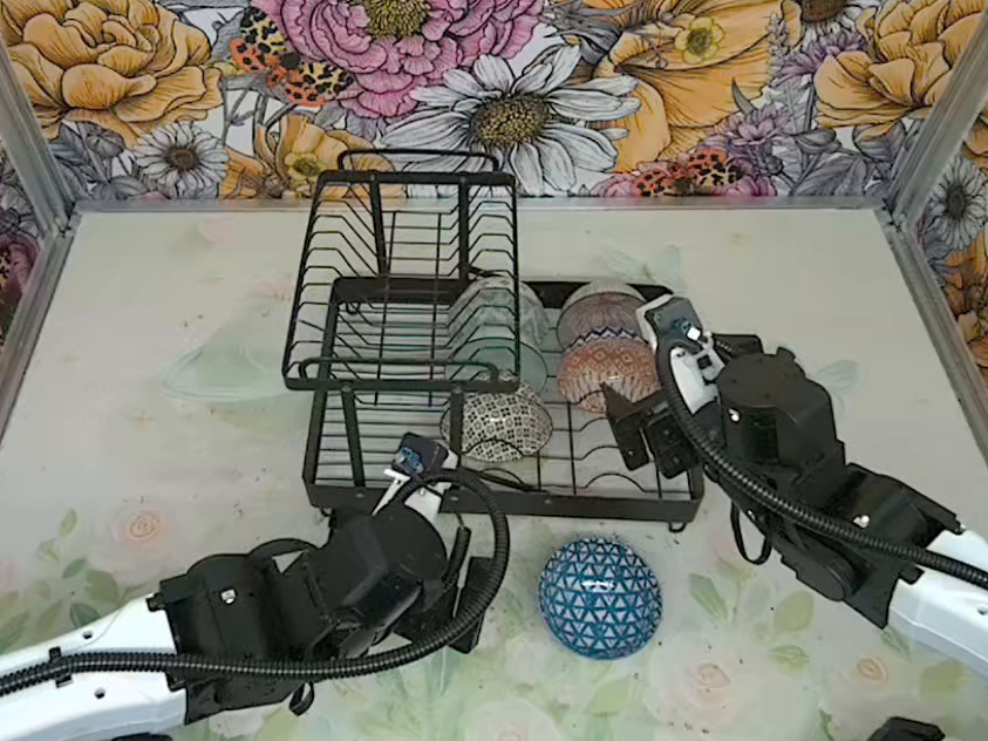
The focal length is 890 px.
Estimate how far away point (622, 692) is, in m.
0.834
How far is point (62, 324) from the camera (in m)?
1.122
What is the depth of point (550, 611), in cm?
85.9
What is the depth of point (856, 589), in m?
0.554
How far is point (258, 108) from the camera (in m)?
1.159
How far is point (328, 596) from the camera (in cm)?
53.8
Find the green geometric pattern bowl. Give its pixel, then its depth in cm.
(505, 326), 79.1 cm
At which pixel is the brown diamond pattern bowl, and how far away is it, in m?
(508, 423), 0.991 m
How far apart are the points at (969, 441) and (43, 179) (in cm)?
120.9
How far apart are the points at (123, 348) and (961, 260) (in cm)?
107.5
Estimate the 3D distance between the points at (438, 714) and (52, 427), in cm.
53.7
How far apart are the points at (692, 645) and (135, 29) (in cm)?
91.7
